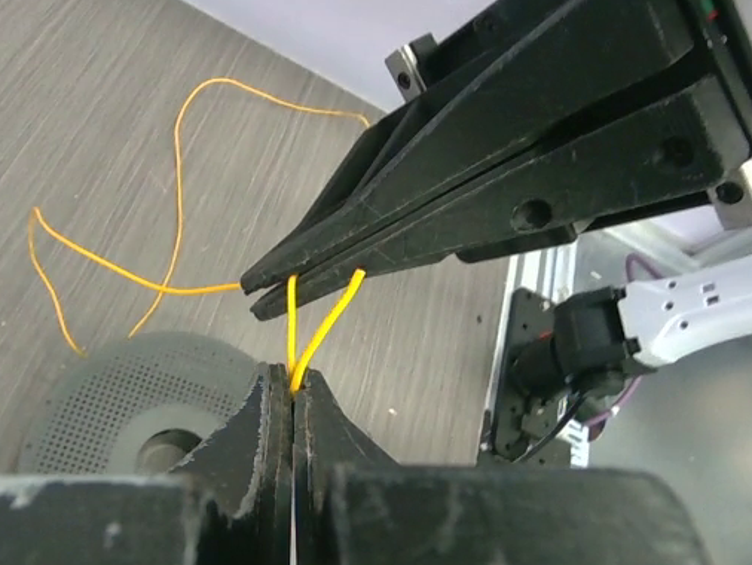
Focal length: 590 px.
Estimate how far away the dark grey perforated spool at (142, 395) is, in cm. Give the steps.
Real span ~ 16.2 cm
Endpoints: (26, 440), (247, 356)
Span in pixels = sqrt((247 - 26)**2 + (440 - 356)**2) = 236 px
Distance = focal length * real span / span in pixels = 590 * 16.2 / 236 = 40.5 cm
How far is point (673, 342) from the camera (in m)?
0.458
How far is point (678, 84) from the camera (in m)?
0.123
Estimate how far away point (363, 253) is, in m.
0.158
